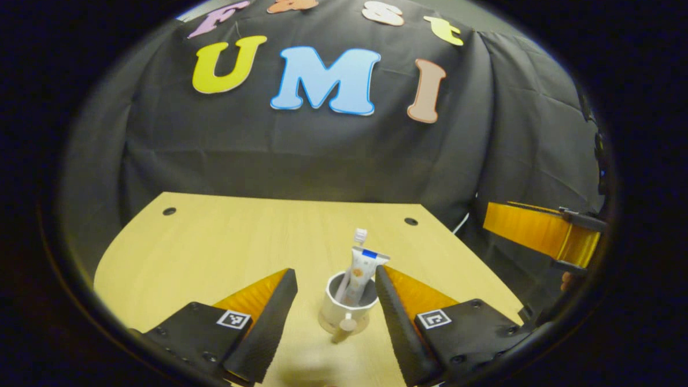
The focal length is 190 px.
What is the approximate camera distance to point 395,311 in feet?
0.249

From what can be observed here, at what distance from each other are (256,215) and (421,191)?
0.690 metres

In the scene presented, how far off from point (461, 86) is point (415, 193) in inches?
25.77

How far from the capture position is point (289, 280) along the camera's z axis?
4.47 inches

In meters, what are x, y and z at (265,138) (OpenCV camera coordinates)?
(-0.293, -0.236, 0.619)

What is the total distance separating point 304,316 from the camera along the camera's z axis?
0.270m

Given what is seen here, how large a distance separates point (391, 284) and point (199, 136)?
830 millimetres

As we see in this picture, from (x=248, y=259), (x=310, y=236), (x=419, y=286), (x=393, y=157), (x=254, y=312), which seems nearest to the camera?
(x=254, y=312)

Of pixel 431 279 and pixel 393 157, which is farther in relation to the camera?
pixel 393 157

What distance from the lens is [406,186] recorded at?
777 millimetres

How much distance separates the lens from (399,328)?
0.207 ft

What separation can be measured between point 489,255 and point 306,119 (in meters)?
1.135

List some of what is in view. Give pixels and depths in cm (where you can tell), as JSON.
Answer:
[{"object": "toothpaste tube", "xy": [363, 268]}, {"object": "thin tan coaster", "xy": [326, 326], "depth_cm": 25.0}, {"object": "wooden desktop", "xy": [222, 242], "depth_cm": 40.1}, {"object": "toothbrush", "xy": [359, 235]}]

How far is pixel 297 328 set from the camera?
239 mm

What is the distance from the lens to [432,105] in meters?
0.629

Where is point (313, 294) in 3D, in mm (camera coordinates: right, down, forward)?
(-61, 237, 325)

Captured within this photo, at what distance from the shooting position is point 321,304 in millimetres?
306

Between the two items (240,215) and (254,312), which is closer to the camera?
(254,312)
